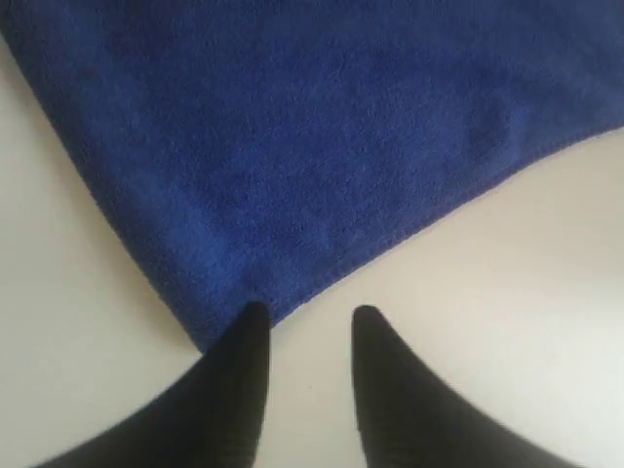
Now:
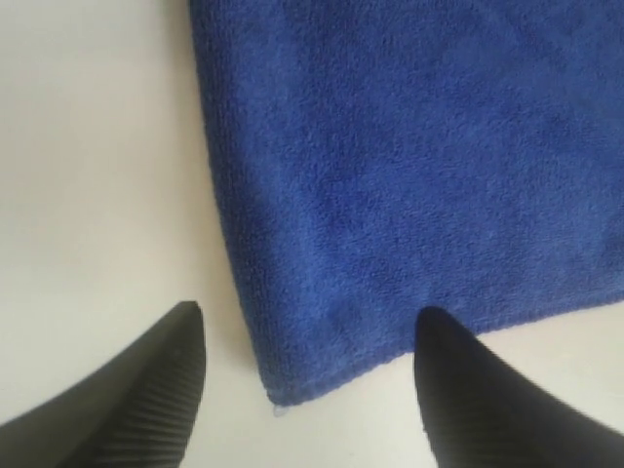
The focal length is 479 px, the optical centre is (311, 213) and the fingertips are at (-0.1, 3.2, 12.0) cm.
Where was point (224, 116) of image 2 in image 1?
[86, 154]
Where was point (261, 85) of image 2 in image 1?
[111, 118]
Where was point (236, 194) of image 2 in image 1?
[120, 211]
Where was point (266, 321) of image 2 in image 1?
[181, 303]
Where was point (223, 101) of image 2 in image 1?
[81, 143]
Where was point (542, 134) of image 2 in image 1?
[375, 69]
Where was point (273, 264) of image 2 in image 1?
[173, 256]
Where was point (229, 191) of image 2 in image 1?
[114, 211]
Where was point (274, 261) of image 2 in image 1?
[173, 254]
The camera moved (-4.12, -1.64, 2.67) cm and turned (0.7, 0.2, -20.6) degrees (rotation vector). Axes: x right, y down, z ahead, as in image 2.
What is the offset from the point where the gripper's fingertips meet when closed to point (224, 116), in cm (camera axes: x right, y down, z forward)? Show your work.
In image 1: (86, 154)
Lens distortion: small
Without the rotation = (86, 154) rotated by (-0.7, -0.2, 20.6) degrees = (119, 84)
Disparity in x = 119 - 224 = -105 px
Pixels from centre = 119 - 311 = -192 px
Depth = (focal length * move right - pixels from centre * move ahead) / disparity = (479 * (-4.12) - (-192) * 2.67) / (-105) = (-1973.48 - (-512.64)) / (-105) = -1460.84 / (-105) = 13.9 cm
Right of the camera = (x - centre x) * depth / focal length = (224 - 311) * 13.9 / 479 = -2.5 cm
Down from the camera = (y - centre y) * depth / focal length = (116 - 213) * 13.9 / 479 = -2.8 cm
From the fingertips = (right, down, depth) - fingertips = (-2.5, -2.8, 13.9) - (-0.1, 3.2, 12.0) = (-2.4, -6.0, 1.9) cm
Would the fingertips close on that exact spot? no
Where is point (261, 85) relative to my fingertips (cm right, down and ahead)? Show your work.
In image 1: (111, 118)
Lens distortion: small
Without the rotation = (111, 118) rotated by (-0.7, -0.2, 20.6) degrees = (155, 59)
Disparity in x = 155 - 261 = -106 px
Pixels from centre = 155 - 311 = -156 px
Depth = (focal length * move right - pixels from centre * move ahead) / disparity = (479 * (-4.12) - (-156) * 2.67) / (-106) = (-1973.48 - (-416.52)) / (-106) = -1556.96 / (-106) = 14.7 cm
Right of the camera = (x - centre x) * depth / focal length = (261 - 311) * 14.7 / 479 = -1.5 cm
Down from the camera = (y - centre y) * depth / focal length = (85 - 213) * 14.7 / 479 = -3.9 cm
From the fingertips = (right, down, depth) - fingertips = (-1.5, -3.9, 14.7) - (-0.1, 3.2, 12.0) = (-1.4, -7.1, 2.7) cm
Would the fingertips close on that exact spot? no
